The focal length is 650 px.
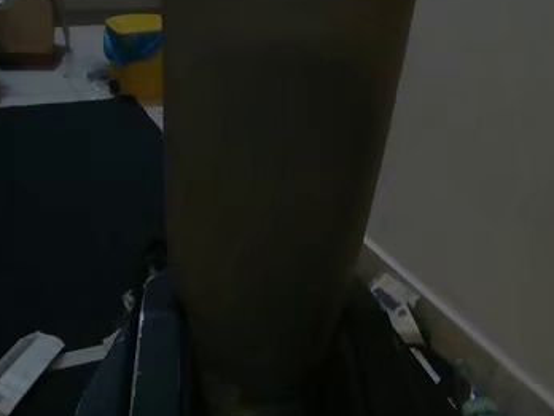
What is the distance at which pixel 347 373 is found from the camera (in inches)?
3.17

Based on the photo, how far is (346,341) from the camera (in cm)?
8.3

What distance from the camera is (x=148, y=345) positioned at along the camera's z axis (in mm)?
77

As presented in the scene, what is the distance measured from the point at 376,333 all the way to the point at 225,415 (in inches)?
0.84

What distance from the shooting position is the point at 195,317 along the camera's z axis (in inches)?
3.02

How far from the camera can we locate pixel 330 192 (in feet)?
0.21

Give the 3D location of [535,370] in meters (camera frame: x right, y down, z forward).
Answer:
(0.404, 0.253, 1.111)

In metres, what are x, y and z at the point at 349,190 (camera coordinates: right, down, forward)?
(0.007, -0.002, 0.067)

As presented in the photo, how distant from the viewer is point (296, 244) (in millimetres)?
67

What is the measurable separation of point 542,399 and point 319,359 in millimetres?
1119

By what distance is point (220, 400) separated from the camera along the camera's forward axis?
83 mm

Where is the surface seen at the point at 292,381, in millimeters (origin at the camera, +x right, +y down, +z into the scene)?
(2, 21, 83)

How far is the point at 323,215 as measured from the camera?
6.6 centimetres

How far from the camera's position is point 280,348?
0.08m
